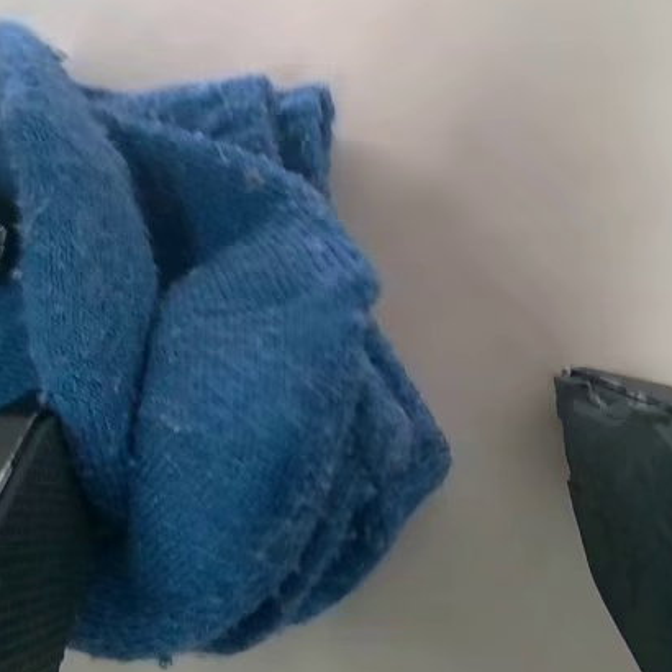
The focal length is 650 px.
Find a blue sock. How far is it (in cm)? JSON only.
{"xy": [205, 376], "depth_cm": 8.0}
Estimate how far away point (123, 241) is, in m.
0.09
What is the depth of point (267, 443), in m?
0.07
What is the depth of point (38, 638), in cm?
6.8
